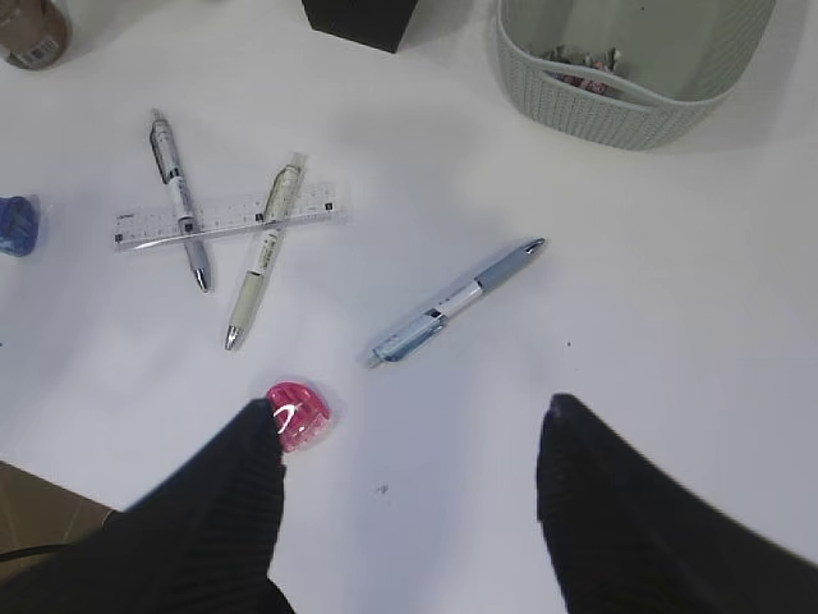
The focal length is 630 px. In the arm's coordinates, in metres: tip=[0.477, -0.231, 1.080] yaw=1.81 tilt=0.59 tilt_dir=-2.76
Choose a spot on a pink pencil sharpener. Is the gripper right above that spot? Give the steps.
Pink pencil sharpener: at (297, 415)
Going straight down, the gripper lands at: (439, 391)
Gap right in the image: about -0.090 m
Gap up in the image: about -0.014 m
Image right, in the arm's axes = (cos(yaw), sin(yaw)) = (cos(1.81), sin(1.81)) = (-0.237, 0.972)
Image up, in the arm's axes = (-sin(yaw), cos(yaw)) = (-0.972, -0.237)
Move = gap right * image right + gap up * image up = -0.090 * (-0.237, 0.972) + (-0.014) * (-0.972, -0.237) = (0.035, -0.084) m
Target = tip + move = (0.477, -0.231) + (0.035, -0.084) = (0.512, -0.315) m
Distance to move = sqrt(0.035^2 + (-0.084)^2) = 0.091 m
Lined up (within 0.02 m)? 0.091 >= 0.02, so no
